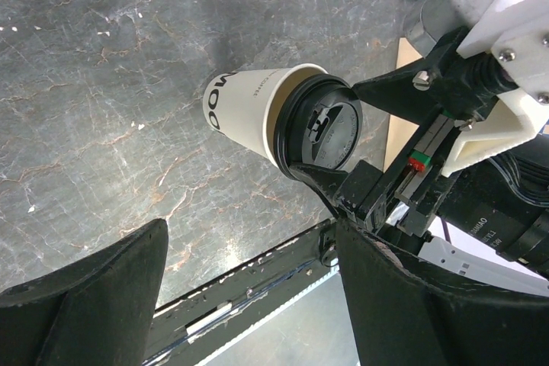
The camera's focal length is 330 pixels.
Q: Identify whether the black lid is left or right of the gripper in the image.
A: Right.
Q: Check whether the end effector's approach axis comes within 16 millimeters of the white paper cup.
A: No.
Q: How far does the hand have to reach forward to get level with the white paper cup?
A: 148 millimeters.
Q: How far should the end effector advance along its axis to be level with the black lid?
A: 111 millimeters.
